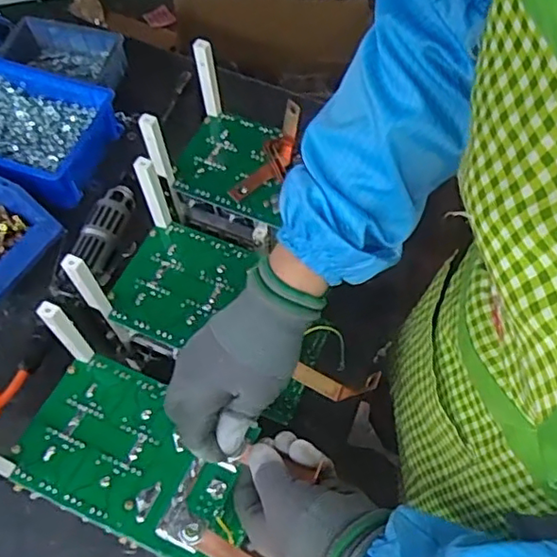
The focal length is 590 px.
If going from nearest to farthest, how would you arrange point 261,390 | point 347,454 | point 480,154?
point 480,154
point 261,390
point 347,454

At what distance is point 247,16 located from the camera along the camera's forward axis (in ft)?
4.750

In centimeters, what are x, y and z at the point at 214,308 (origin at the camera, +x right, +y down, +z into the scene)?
(-5.4, 2.6, 51.9)

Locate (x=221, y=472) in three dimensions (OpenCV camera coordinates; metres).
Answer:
(-0.043, 0.149, 0.455)

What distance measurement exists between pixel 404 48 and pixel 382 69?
1.8 centimetres

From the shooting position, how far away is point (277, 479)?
409 mm

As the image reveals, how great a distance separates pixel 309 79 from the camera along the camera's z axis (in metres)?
1.552

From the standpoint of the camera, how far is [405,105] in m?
0.353

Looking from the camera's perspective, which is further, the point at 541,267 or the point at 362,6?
the point at 362,6

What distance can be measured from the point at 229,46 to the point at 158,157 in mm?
1032

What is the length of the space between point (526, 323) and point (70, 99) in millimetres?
696

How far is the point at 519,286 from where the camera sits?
22.8 centimetres

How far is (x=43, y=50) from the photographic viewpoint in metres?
0.838

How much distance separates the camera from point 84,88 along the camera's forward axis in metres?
0.764

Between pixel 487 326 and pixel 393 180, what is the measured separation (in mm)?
109

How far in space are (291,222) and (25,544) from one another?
398 millimetres

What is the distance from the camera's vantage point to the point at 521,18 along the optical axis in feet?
0.696

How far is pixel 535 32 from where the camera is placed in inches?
7.98

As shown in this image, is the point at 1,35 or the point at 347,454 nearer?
the point at 1,35

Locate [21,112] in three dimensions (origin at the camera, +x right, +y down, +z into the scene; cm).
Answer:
(-32.2, -20.8, 78.2)

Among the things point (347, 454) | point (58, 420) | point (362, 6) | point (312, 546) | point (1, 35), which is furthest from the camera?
point (362, 6)

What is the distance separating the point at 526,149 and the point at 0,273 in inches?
23.03

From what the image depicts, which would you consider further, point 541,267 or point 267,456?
point 267,456
